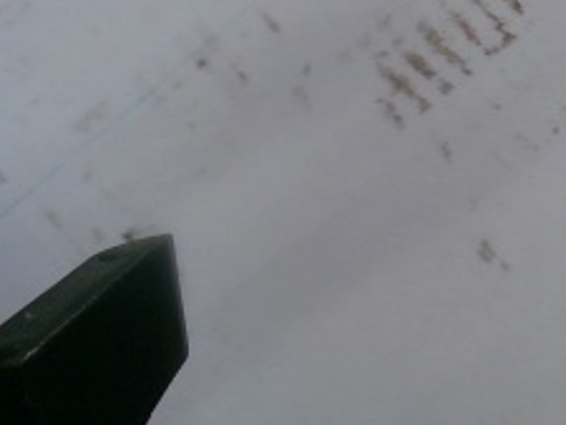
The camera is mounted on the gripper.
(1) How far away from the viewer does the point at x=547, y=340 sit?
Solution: About 21.0 cm.
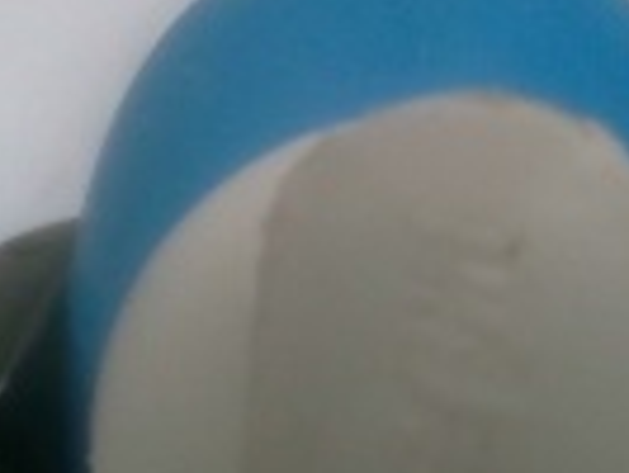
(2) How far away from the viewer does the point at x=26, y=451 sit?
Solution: About 7.7 cm.
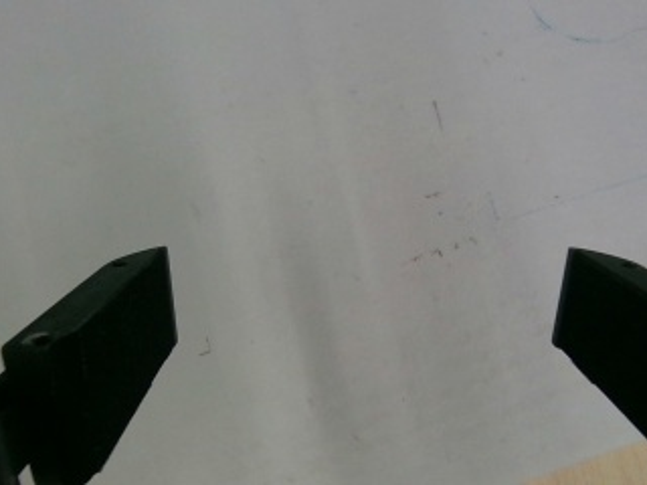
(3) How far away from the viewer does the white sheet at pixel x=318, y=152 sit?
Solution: About 21.0 cm.
